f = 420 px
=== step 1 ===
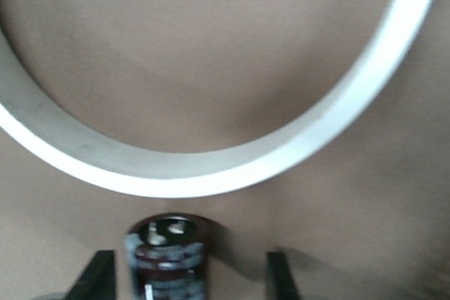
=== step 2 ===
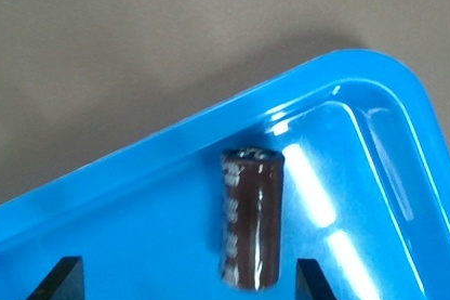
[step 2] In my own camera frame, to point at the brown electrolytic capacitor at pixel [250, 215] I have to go up.
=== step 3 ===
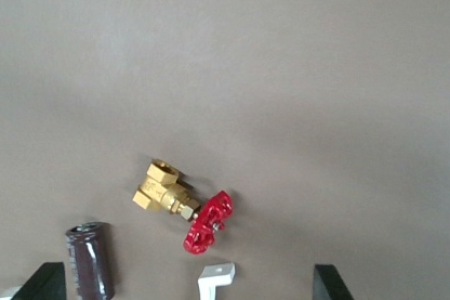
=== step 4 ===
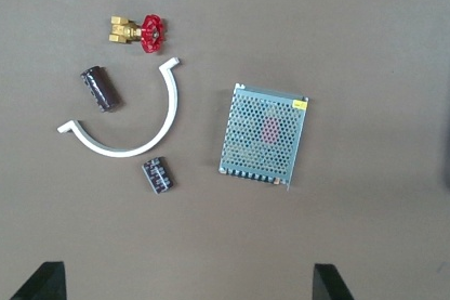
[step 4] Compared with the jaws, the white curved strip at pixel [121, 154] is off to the left.
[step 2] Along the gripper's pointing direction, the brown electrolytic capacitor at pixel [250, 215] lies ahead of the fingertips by 0.023 meters.
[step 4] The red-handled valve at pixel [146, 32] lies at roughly 0.551 meters from the camera.
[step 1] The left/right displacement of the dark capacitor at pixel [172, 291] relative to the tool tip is 0.004 meters left.
